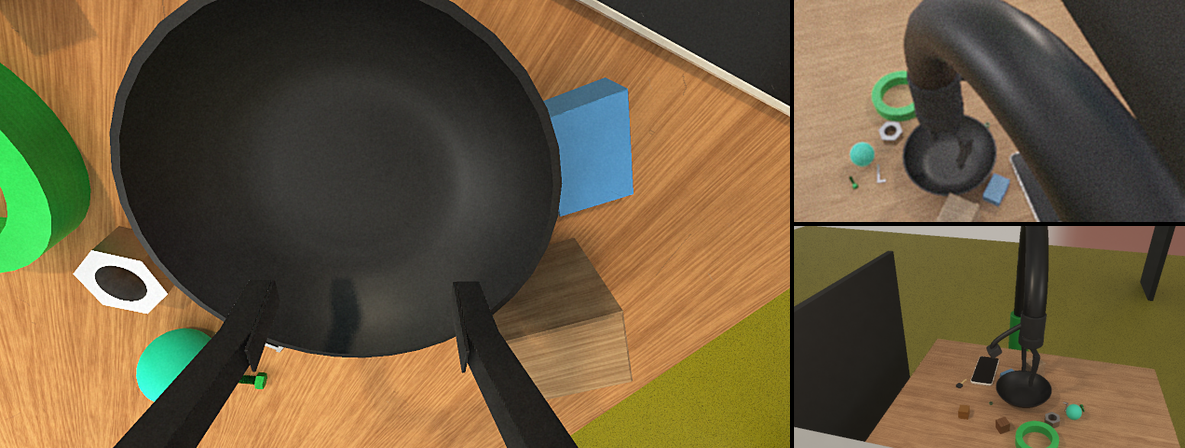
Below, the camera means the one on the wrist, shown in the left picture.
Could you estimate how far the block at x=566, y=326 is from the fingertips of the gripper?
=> 87 millimeters
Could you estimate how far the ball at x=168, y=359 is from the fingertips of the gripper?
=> 146 millimeters
